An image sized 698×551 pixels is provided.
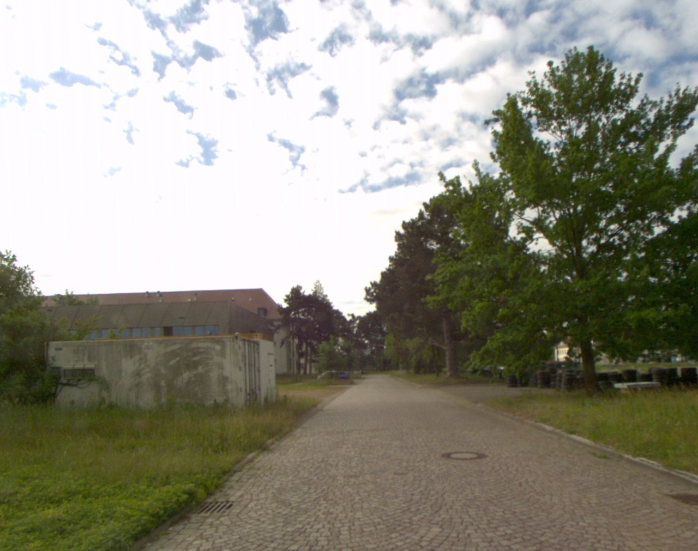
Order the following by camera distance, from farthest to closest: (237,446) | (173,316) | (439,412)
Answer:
(173,316)
(439,412)
(237,446)

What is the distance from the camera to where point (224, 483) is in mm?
7015

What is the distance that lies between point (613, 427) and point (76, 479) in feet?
30.8

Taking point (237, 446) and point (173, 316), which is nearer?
point (237, 446)

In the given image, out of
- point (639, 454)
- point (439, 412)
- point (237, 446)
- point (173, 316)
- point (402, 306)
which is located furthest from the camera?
point (173, 316)

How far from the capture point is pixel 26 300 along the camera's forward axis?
20.5 meters

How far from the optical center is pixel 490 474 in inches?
284

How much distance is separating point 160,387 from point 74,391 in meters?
2.67

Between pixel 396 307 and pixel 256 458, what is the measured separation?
34625 millimetres

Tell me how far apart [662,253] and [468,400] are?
36.1 feet

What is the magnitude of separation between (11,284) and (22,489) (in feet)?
51.5

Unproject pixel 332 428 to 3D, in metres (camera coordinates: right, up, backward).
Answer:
(-0.42, -4.12, -12.94)

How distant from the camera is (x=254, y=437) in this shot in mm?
9950

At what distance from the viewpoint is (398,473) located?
7.54 meters

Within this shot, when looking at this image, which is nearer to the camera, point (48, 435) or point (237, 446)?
point (237, 446)

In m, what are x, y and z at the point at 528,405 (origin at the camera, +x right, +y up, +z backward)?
(6.14, -4.38, -16.07)

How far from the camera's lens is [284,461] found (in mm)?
8676

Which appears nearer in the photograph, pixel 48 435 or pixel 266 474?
pixel 266 474

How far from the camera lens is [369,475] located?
7587 millimetres

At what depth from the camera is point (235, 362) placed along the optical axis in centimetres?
1498

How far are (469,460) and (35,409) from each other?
42.0 ft

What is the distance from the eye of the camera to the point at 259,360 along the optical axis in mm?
17309

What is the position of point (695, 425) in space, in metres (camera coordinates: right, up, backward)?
(6.31, -2.68, -8.34)
